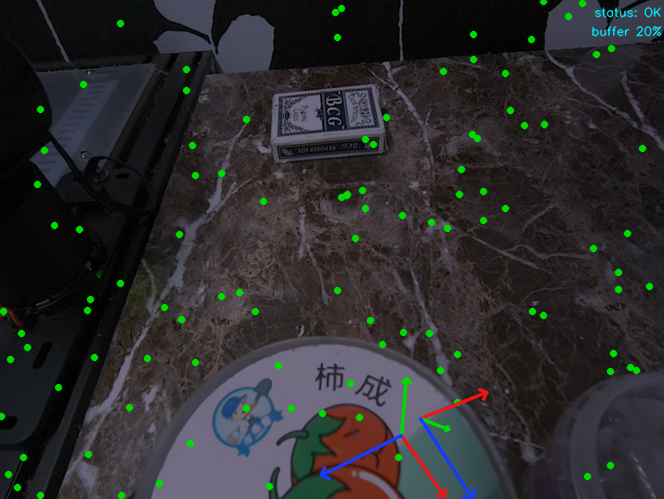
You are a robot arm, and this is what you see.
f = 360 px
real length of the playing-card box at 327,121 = 0.090 m
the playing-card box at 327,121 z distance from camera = 0.282 m
